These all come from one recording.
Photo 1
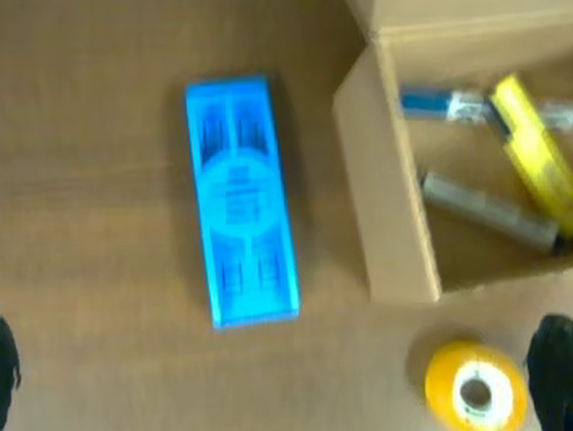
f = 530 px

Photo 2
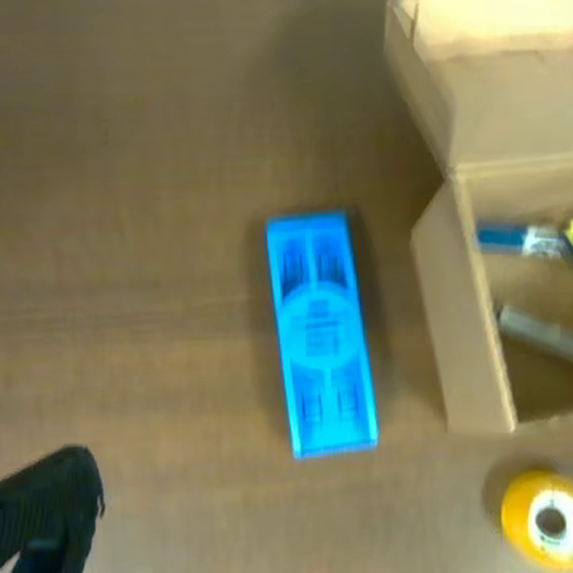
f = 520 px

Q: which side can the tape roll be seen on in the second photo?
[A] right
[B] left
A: [A]
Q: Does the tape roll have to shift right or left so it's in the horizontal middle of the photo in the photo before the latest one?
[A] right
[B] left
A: [B]
